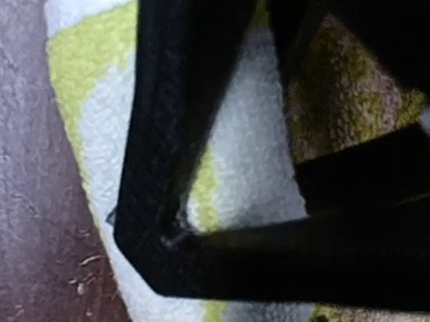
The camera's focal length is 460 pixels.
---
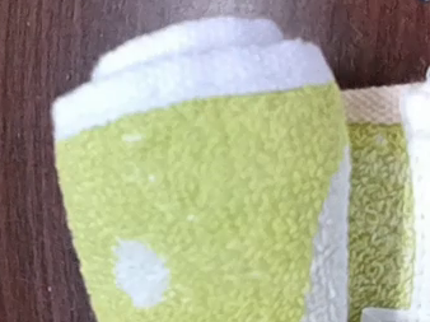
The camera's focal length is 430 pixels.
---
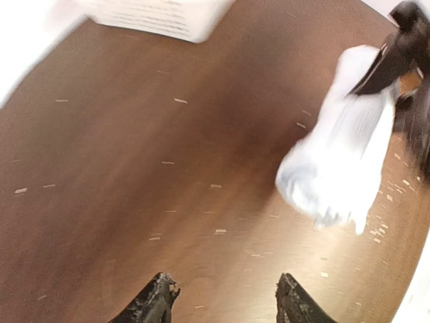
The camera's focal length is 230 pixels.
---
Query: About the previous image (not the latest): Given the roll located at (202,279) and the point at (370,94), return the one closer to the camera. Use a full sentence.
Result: The roll located at (202,279) and the point at (370,94) differ in depth, and the closer of them is the roll located at (202,279).
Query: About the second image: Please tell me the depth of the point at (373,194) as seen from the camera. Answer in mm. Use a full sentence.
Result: From the look of it, the point at (373,194) is 83mm from the camera.
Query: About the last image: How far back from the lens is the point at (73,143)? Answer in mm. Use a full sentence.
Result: From the look of it, the point at (73,143) is 246mm from the camera.
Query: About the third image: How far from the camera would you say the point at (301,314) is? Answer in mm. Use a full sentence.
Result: In camera coordinates, the point at (301,314) has a depth of 61mm.
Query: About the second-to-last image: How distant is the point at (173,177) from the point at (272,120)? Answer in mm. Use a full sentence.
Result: The actual distance between the point at (272,120) and the point at (173,177) is close to 14mm.
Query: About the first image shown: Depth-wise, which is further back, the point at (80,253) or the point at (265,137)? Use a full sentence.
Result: Of the point at (80,253) and the point at (265,137), the one farther from the camera is the point at (80,253).
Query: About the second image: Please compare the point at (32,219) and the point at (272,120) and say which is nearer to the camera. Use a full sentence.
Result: Depth-wise, of the point at (32,219) and the point at (272,120), the nearer is the point at (272,120).
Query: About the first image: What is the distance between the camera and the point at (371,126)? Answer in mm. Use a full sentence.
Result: The z-distance from the camera to the point at (371,126) is 101mm.
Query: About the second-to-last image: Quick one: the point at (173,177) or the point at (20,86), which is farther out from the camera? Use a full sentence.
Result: From the camera's viewpoint, the farther of the point at (20,86) and the point at (173,177) is the point at (20,86).
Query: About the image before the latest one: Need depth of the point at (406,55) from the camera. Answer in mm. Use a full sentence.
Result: Measured from the camera, the point at (406,55) is 85mm away.
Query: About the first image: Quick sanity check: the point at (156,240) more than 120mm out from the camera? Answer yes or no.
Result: no
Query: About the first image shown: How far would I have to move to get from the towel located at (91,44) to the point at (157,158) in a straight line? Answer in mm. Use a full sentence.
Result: The distance separating the towel located at (91,44) and the point at (157,158) is roughly 23mm.
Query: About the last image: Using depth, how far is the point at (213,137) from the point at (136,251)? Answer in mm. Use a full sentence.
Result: Measured in 3D, the distance from the point at (213,137) to the point at (136,251) is 154mm.
